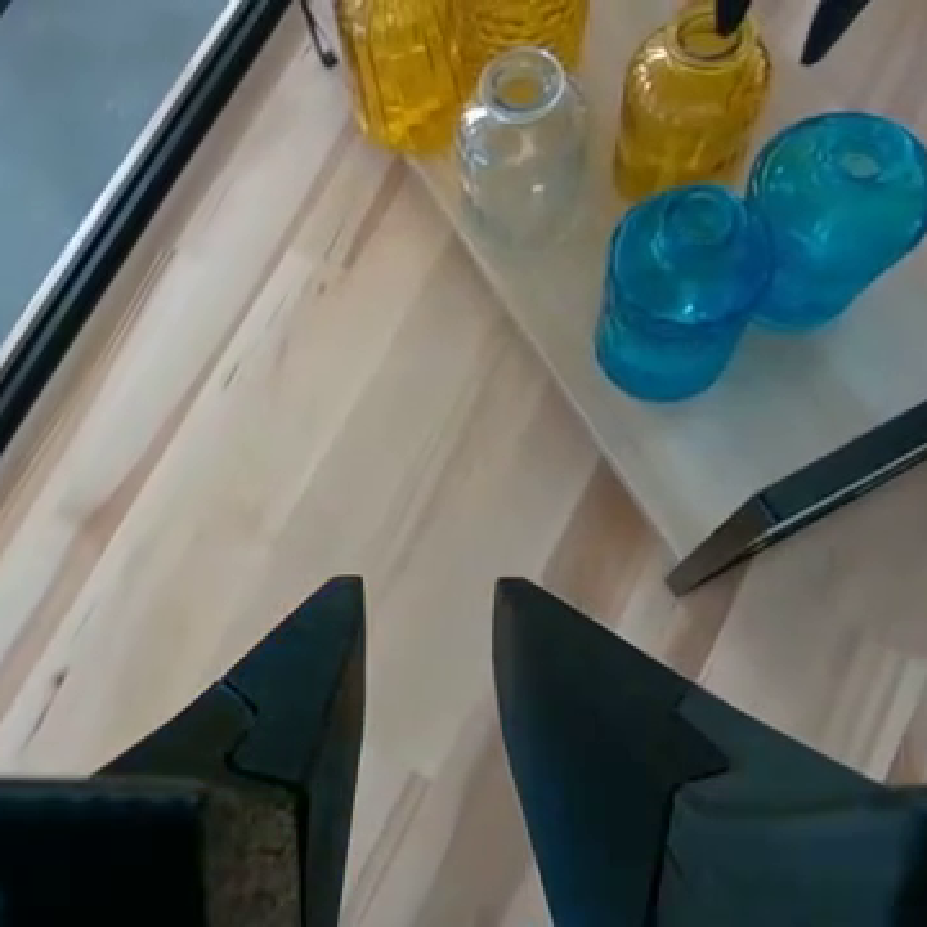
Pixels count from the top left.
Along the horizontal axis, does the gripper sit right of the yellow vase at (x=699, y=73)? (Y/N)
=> N
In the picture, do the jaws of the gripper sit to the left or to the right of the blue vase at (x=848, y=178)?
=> left
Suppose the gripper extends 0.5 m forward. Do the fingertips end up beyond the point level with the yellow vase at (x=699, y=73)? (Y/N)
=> Y
